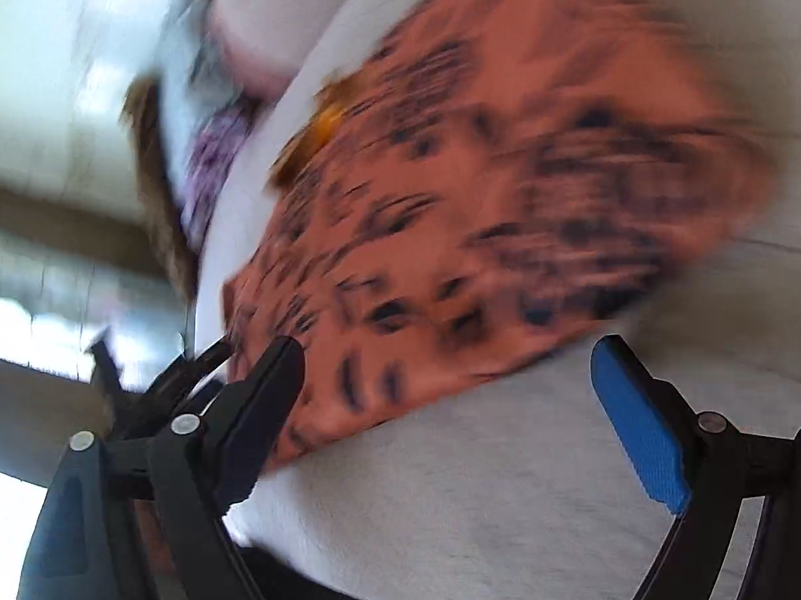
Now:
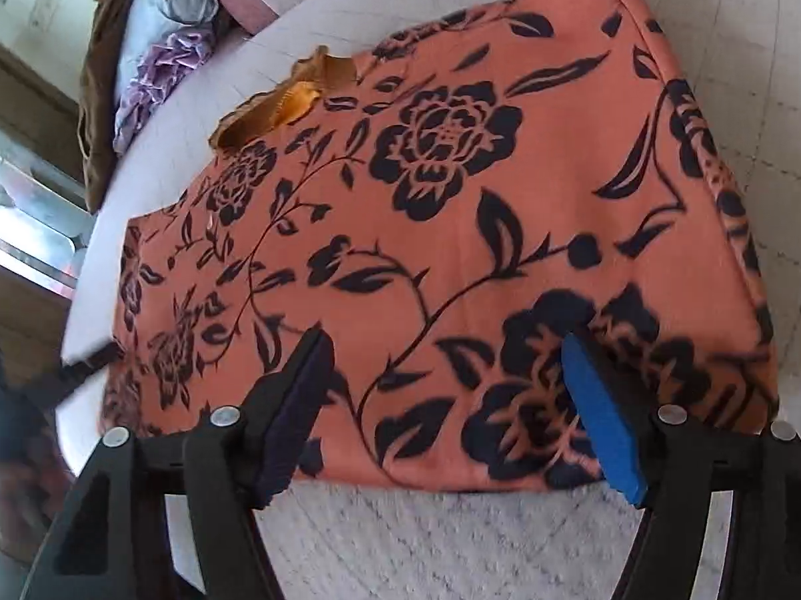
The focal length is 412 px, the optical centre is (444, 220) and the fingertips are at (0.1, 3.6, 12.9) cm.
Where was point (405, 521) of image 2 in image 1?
[483, 424]
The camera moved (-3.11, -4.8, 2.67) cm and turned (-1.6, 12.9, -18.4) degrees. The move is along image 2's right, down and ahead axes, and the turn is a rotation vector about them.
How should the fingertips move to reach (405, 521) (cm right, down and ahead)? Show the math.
In image 1: (483, 424)
Lens distortion: too large to triangulate
Estimated depth ≈ 14.6 cm
Right of the camera ≈ -1.7 cm
Down from the camera ≈ 13.4 cm
Offset = (right, down, depth) - fingertips = (-1.7, 13.4, 14.6) - (0.1, 3.6, 12.9) = (-1.8, 9.8, 1.7) cm
Would the fingertips close on that exact spot? no
